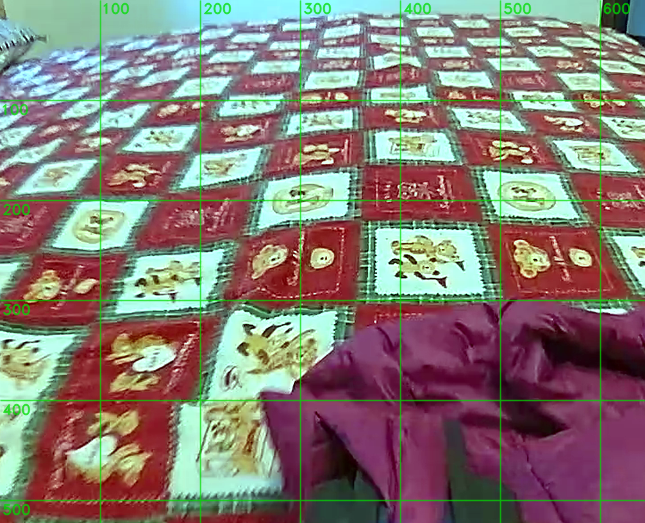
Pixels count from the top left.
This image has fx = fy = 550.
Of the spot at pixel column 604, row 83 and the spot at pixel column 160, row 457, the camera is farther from the spot at pixel column 604, row 83.
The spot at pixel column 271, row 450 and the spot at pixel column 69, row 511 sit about 0.11 metres from each other.
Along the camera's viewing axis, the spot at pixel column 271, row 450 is 0.27 metres out.
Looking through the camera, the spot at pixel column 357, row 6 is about 2.06 metres away.
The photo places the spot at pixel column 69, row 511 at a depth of 0.24 metres.
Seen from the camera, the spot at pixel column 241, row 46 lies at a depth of 1.04 metres.
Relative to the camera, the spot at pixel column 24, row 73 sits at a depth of 1.16 metres.
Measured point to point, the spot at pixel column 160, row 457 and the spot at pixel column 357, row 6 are 2.13 metres apart.
